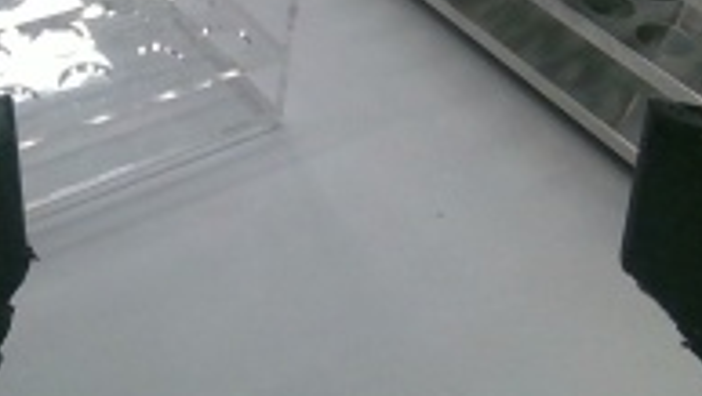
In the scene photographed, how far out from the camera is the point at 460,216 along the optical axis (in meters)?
0.262

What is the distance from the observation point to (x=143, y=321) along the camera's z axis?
0.215m

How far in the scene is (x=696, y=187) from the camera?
0.306 ft

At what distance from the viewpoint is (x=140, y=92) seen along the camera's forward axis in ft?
0.758

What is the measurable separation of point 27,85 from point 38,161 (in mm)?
30

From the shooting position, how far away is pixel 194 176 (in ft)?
0.835

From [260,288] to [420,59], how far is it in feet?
0.426

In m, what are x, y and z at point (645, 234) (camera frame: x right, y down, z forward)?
(0.036, 0.004, 0.103)

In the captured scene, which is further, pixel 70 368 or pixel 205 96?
pixel 205 96

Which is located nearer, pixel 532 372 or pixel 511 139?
pixel 532 372

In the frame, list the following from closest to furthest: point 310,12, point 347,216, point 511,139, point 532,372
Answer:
point 532,372 → point 347,216 → point 511,139 → point 310,12

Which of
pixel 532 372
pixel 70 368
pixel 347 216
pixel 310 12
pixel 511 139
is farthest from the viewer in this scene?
pixel 310 12

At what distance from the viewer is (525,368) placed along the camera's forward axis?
0.227m

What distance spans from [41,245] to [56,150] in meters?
0.028

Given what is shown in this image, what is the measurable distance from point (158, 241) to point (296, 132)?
68 mm

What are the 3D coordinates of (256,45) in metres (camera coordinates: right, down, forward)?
(-0.030, -0.048, 0.245)

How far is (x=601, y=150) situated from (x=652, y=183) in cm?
20.1

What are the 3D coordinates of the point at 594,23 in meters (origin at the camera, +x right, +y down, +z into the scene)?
(0.080, -0.059, 0.272)

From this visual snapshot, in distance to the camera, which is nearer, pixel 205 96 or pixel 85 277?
pixel 85 277

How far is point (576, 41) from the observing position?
0.287 meters

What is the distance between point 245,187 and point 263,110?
0.034m

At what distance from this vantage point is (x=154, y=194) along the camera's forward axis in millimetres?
247

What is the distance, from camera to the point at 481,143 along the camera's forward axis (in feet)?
0.944
